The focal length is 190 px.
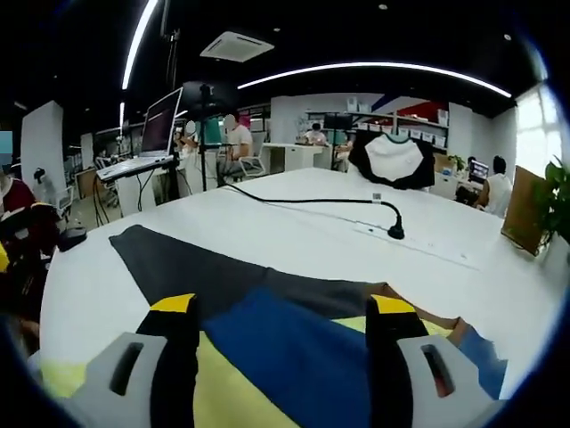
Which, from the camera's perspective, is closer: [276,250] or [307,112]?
[276,250]

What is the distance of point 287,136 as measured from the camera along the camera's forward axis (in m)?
6.043

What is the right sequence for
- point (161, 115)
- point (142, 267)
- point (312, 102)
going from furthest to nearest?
point (312, 102) → point (161, 115) → point (142, 267)

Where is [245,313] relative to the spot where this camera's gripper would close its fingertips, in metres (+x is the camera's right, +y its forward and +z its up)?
(-0.049, 0.039, -0.045)

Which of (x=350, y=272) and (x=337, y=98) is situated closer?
(x=350, y=272)

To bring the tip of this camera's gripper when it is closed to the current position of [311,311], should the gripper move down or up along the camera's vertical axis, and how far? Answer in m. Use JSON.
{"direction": "down", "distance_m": 0.045}

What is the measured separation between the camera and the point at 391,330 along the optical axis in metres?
0.062

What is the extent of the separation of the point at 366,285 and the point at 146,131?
949 millimetres

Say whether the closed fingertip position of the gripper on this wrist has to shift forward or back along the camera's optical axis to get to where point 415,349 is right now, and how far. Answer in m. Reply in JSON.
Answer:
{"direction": "back", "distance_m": 0.084}

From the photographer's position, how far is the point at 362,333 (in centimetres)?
14.1

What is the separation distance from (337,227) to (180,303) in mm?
318

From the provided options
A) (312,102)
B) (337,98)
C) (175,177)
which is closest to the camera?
(175,177)

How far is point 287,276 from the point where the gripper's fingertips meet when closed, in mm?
101

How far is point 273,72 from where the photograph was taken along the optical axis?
3.560m

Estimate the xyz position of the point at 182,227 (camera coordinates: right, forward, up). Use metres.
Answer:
(-0.202, 0.338, -0.028)

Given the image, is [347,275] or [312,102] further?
[312,102]

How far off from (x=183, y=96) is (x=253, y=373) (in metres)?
2.180

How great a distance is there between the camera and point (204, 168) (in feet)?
5.590

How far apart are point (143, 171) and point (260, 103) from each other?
6.918 meters

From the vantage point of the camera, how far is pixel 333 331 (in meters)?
0.146

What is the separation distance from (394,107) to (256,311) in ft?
17.941

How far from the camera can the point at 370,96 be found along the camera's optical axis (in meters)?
4.034

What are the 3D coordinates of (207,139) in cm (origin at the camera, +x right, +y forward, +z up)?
(-72.2, 161.3, 71.4)

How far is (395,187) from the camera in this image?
707mm

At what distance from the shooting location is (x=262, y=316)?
0.542 ft

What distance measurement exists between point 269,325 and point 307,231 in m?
0.210

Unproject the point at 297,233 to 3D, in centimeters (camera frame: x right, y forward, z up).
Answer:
(2.5, 33.6, -3.5)
